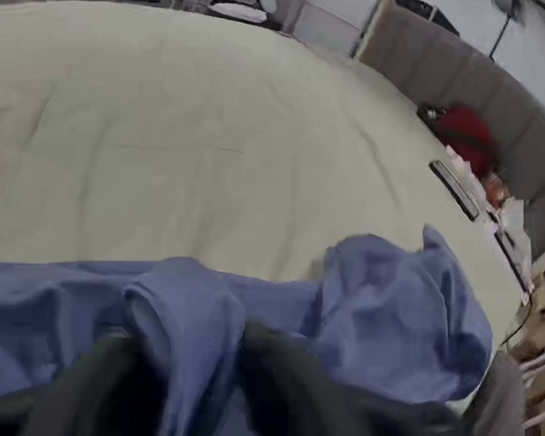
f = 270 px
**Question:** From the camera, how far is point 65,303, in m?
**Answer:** Maybe 0.104 m.

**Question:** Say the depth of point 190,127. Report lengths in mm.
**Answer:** Its depth is about 274 mm.

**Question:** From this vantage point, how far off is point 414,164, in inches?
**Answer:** Around 19.9 in.

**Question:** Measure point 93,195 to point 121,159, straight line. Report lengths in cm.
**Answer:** Roughly 4.8 cm in a straight line.

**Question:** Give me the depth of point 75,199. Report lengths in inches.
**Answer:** 6.3 in or so.

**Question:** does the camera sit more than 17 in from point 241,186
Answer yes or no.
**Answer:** no

